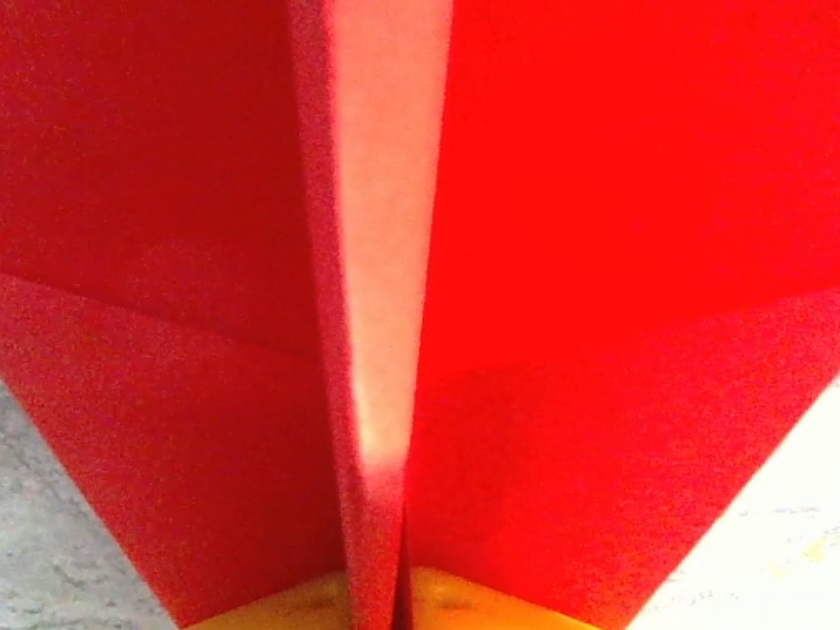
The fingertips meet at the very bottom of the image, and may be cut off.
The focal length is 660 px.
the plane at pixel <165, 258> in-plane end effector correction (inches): 0.8 left; 2.2 up
